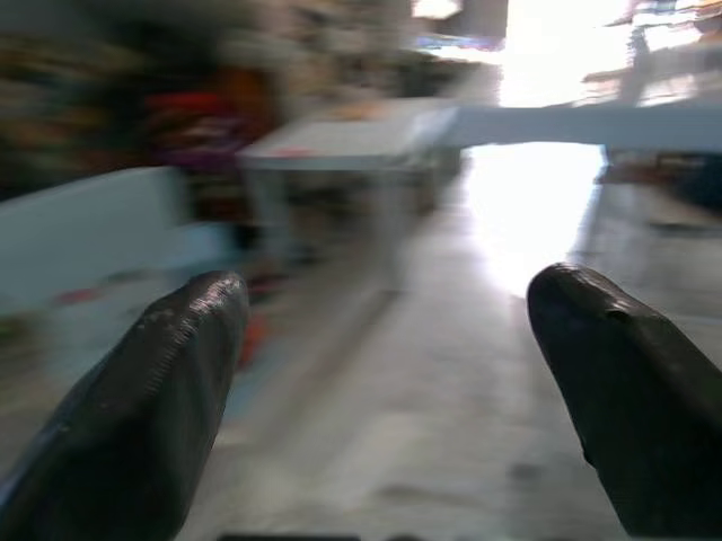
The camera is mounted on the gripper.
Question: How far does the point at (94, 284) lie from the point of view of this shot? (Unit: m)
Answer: About 0.891 metres

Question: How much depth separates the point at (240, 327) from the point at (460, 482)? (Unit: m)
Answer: About 0.785 metres

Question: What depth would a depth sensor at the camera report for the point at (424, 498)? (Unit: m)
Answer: About 0.873 metres

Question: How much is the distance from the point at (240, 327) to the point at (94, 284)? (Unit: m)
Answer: About 0.932 metres

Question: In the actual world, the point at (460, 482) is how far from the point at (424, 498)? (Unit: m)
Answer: About 0.076 metres

